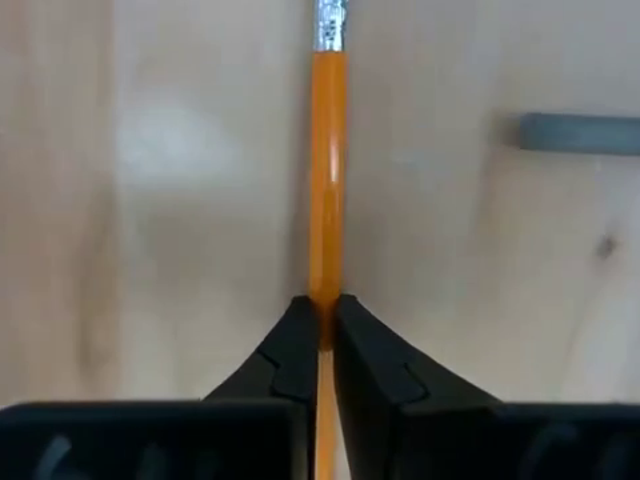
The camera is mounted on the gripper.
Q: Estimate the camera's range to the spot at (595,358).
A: 11.4 cm
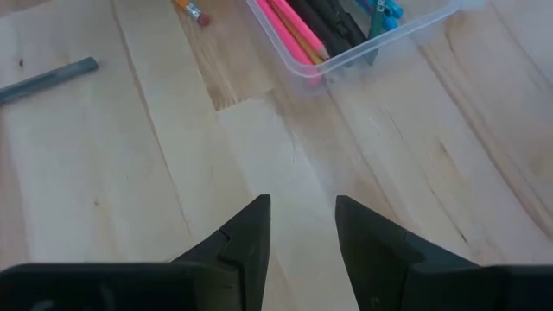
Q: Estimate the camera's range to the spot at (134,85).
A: 20.3 cm
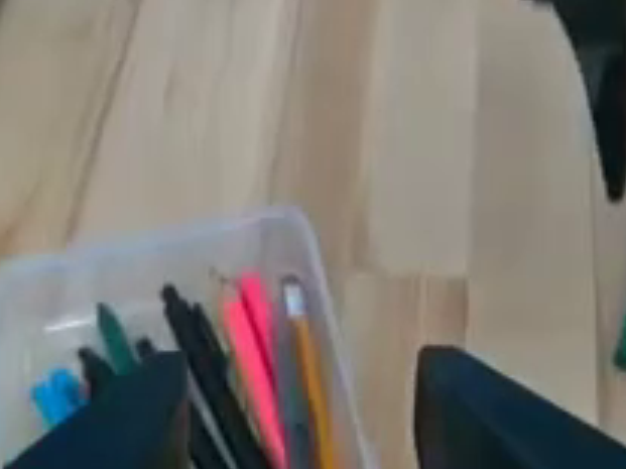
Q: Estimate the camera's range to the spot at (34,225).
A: 40.0 cm
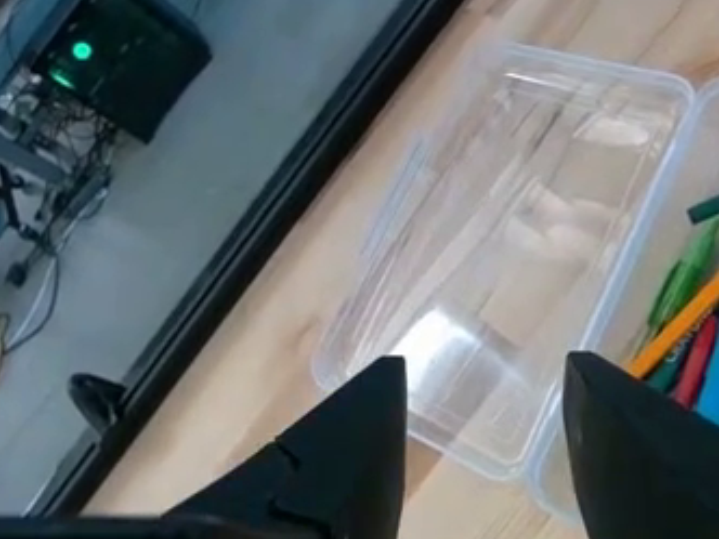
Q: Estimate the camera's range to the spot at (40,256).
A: 289.0 cm
